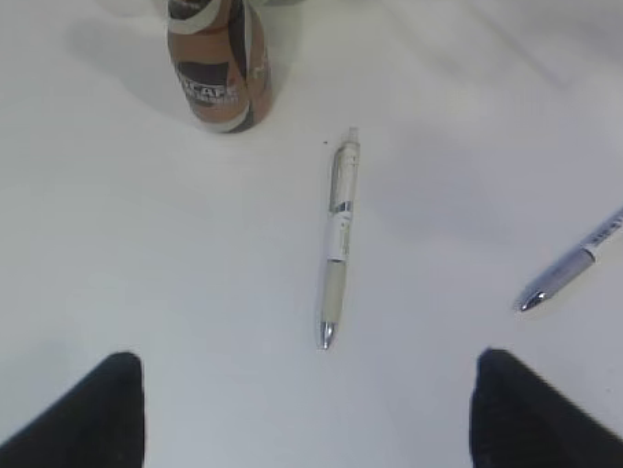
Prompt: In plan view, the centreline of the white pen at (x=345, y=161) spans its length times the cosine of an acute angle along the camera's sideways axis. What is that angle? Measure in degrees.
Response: 83 deg

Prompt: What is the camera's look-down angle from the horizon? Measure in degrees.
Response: 72 deg

